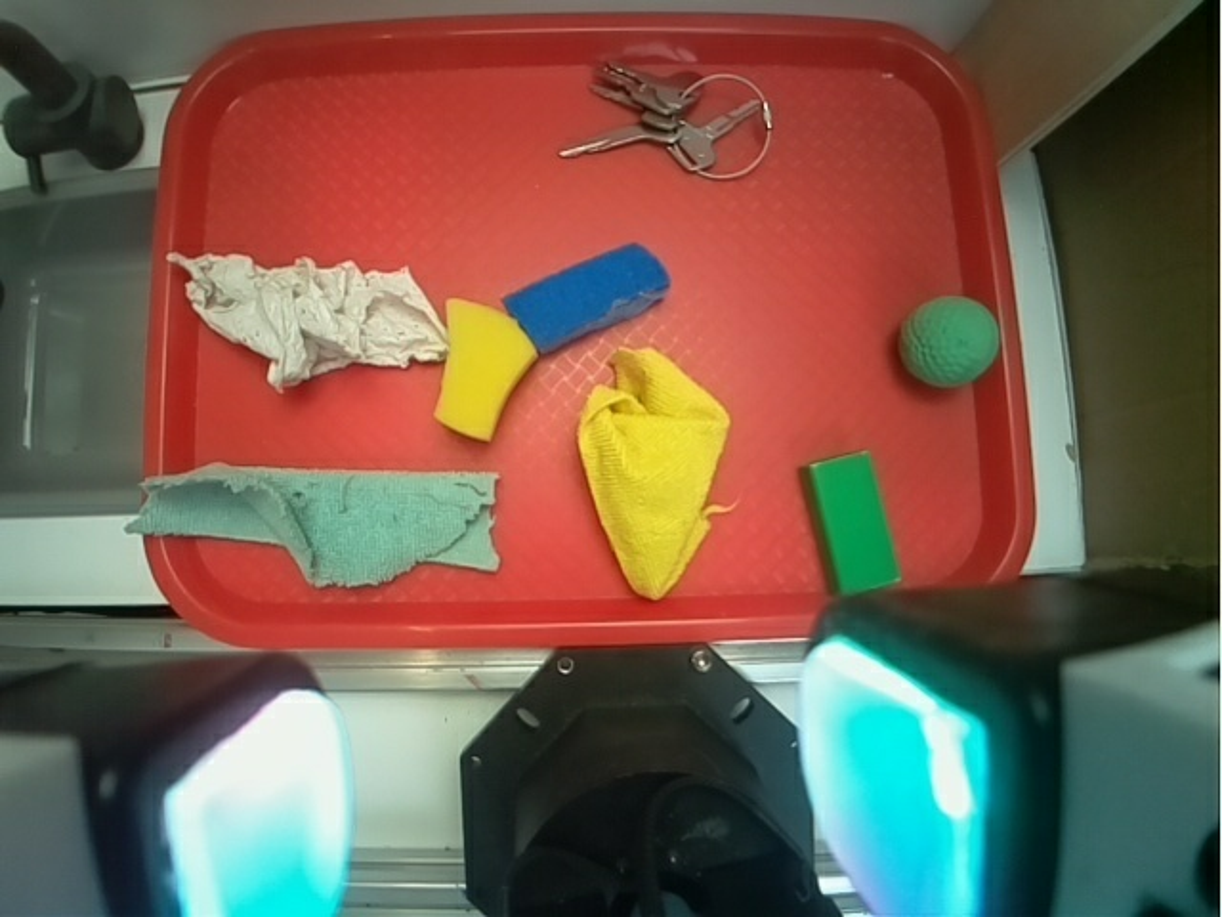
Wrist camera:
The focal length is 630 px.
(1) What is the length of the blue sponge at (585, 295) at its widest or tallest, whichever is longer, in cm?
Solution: Approximately 7 cm.
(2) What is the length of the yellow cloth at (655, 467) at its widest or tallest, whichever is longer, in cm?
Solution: Approximately 11 cm.
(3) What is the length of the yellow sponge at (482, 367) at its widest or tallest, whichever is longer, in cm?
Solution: Approximately 6 cm.
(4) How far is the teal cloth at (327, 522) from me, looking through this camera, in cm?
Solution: Approximately 28 cm.
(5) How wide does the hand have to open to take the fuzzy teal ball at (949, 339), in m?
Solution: Approximately 0.04 m.
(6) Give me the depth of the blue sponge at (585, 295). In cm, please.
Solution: Approximately 28 cm.
